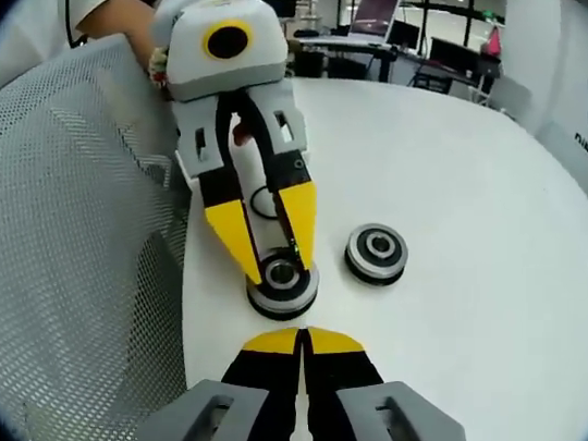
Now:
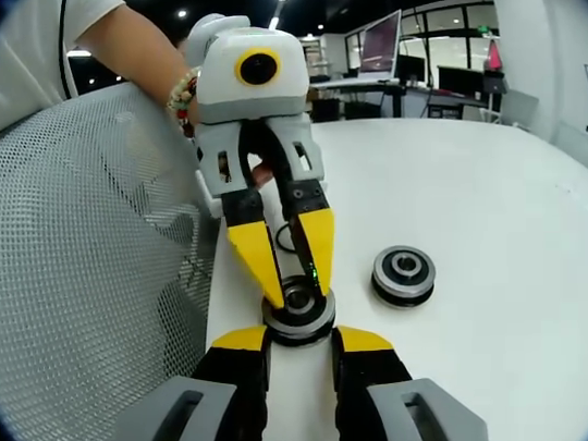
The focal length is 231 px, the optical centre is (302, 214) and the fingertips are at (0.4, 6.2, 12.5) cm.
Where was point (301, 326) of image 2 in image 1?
[286, 301]
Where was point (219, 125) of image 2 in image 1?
[194, 101]
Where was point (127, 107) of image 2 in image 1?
[109, 61]
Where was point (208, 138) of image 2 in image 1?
[184, 115]
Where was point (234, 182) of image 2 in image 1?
[211, 159]
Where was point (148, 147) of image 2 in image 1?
[126, 98]
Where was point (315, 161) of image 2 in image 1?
[297, 131]
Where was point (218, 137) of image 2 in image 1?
[194, 113]
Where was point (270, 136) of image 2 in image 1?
[250, 106]
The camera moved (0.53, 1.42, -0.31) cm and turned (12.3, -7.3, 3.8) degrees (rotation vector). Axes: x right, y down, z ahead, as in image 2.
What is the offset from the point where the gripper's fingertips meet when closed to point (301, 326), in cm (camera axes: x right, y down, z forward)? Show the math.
Match in image 1: (286, 301)
Lens distortion: too large to triangulate
Depth ≈ 10.9 cm
Right of the camera ≈ 0.0 cm
Down from the camera ≈ 5.8 cm
Offset = (right, down, depth) - fingertips = (0.0, 5.8, 10.9) - (0.4, 6.2, 12.5) = (-0.4, -0.4, -1.6) cm
Between the fingers? yes
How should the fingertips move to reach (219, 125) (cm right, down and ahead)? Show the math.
Match in image 1: (194, 101)
Lens distortion: too large to triangulate
Depth ≈ 14.0 cm
Right of the camera ≈ -5.6 cm
Down from the camera ≈ -6.0 cm
Offset = (right, down, depth) - fingertips = (-5.6, -6.0, 14.0) - (0.4, 6.2, 12.5) = (-6.0, -12.2, 1.5) cm
Between the fingers? no
